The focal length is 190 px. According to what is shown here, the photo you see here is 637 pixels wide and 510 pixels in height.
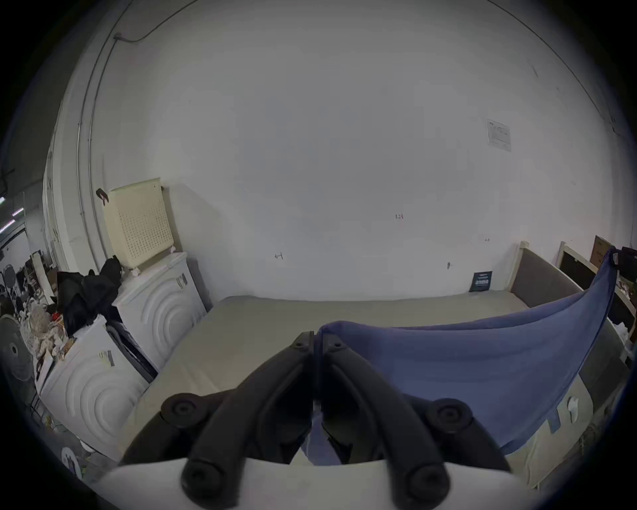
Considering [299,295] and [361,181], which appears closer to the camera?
[361,181]

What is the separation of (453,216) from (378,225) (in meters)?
0.430

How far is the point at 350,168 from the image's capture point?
0.803 meters

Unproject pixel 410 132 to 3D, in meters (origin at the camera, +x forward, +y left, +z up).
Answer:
(0.692, -0.429, 0.579)

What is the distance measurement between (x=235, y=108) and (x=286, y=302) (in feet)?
3.677

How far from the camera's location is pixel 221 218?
0.981 m

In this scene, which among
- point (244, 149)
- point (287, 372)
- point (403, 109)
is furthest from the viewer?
point (244, 149)

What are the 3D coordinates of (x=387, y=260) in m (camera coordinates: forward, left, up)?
(0.959, -0.365, -0.023)

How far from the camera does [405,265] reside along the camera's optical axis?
958 millimetres

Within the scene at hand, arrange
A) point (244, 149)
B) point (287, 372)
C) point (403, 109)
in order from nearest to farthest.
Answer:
point (287, 372) < point (403, 109) < point (244, 149)

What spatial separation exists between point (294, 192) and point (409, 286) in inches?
32.15

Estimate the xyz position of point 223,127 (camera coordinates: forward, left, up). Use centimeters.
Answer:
(76.2, 50.3, 67.9)

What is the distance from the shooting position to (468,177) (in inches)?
28.43

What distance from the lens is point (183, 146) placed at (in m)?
0.812

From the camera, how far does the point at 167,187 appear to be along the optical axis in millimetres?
932

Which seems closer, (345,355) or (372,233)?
(345,355)

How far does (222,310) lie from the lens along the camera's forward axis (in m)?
0.975

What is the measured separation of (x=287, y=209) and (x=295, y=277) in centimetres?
38.7

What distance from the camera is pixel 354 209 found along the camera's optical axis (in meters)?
0.879

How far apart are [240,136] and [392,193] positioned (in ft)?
2.675

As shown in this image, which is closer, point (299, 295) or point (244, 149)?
point (244, 149)

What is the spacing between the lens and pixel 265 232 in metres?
0.980

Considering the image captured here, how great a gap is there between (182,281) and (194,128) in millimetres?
912
